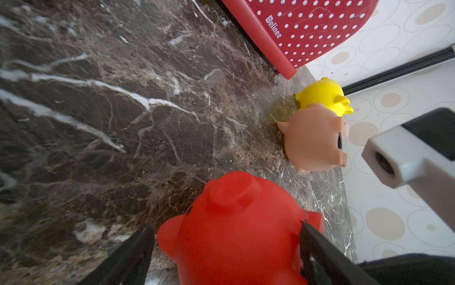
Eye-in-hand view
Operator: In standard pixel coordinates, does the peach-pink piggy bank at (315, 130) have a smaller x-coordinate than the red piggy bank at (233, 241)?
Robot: no
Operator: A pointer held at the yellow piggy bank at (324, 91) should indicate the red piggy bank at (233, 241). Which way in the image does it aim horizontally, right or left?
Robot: left
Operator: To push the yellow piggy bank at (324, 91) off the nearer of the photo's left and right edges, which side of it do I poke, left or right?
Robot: left
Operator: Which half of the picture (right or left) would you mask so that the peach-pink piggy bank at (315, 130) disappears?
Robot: right
